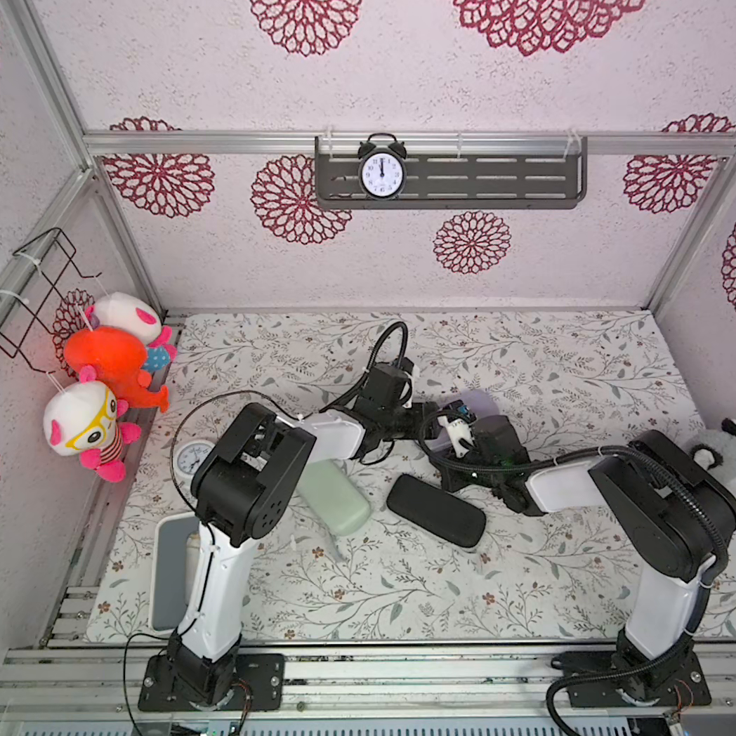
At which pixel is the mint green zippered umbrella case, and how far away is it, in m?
(340, 503), 0.910 m
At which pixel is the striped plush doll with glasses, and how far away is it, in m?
(81, 418), 0.813 m
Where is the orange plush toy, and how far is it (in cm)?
(102, 353), 91.6 cm
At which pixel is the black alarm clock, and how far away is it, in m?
(383, 175), 0.920 m
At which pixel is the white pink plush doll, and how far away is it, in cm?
(118, 310), 96.1 cm
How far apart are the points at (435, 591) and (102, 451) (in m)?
0.600
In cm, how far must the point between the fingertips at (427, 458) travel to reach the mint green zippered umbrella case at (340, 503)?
18.4
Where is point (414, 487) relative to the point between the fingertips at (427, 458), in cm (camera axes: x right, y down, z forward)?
-2.8, 3.9, -5.6
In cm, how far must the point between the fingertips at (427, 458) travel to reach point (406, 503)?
10.6
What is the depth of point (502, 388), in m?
1.102
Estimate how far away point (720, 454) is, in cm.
75.9
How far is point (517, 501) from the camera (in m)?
0.746
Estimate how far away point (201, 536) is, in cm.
58.9
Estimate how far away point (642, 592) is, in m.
0.608
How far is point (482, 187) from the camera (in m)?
0.965
